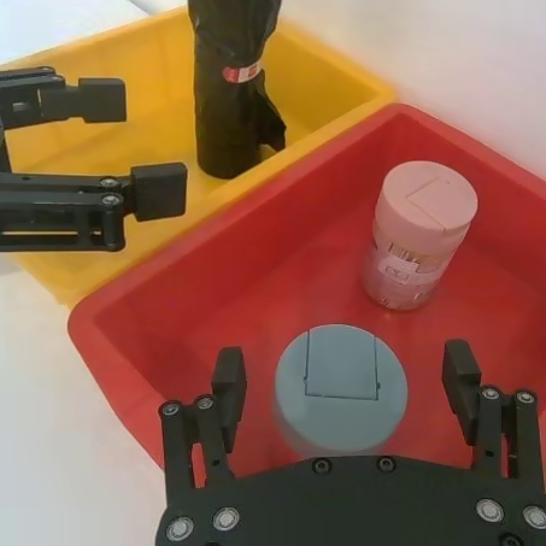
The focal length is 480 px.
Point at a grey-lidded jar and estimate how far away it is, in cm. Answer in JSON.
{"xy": [335, 383], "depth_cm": 17.2}
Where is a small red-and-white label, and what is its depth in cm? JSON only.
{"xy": [235, 72], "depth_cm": 27.3}
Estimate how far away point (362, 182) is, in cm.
32.2
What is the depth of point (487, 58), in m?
0.281
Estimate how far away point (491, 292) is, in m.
0.307
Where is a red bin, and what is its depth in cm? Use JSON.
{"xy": [516, 198], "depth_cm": 28.5}
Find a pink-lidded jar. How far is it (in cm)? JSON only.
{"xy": [418, 236], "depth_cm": 23.4}
